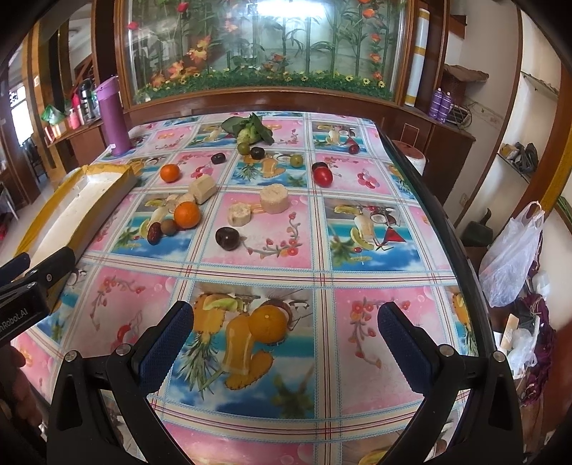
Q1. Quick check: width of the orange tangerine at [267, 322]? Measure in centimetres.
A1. About 3.1 centimetres, judging by the image.

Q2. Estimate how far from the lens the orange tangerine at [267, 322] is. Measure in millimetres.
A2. Its depth is about 164 millimetres.

